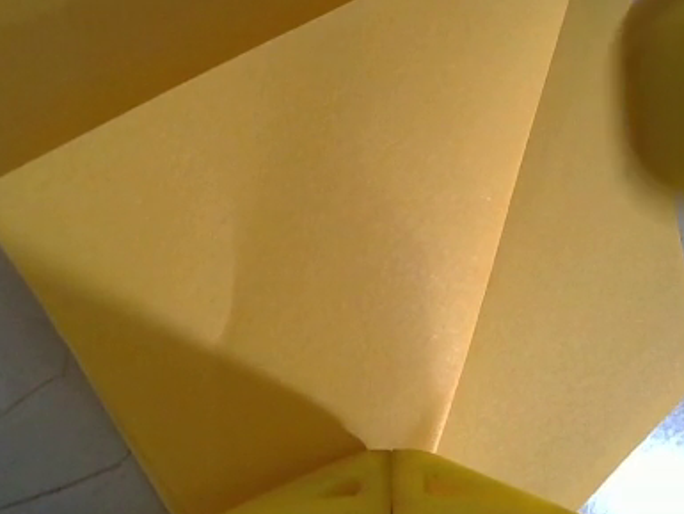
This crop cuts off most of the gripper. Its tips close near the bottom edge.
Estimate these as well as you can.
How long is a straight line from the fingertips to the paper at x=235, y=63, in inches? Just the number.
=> 2.3
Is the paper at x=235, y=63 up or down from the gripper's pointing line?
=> up
